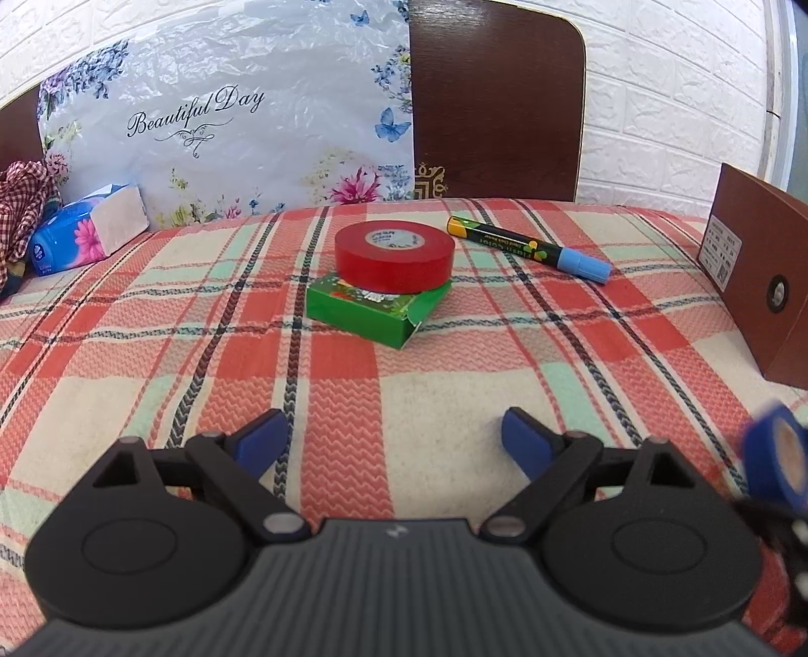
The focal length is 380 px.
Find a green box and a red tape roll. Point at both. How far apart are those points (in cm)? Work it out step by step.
Green box: at (376, 307), depth ≈ 19.4 cm
Red tape roll: at (394, 256), depth ≈ 20.3 cm
Gap in the image plane ≈ 2.9 cm
Depth gap = 20.3 - 19.4 = 0.9 cm
Distance = sqrt(gap in the image plane^2 + depth gap^2) = sqrt(2.9^2 + 0.9^2) = 3.0 cm
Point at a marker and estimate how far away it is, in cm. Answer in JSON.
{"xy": [528, 249], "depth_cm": 27.1}
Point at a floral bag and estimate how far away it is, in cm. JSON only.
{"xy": [202, 121], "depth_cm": 32.6}
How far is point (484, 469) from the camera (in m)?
0.13
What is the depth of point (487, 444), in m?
0.14
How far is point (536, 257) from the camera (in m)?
0.27
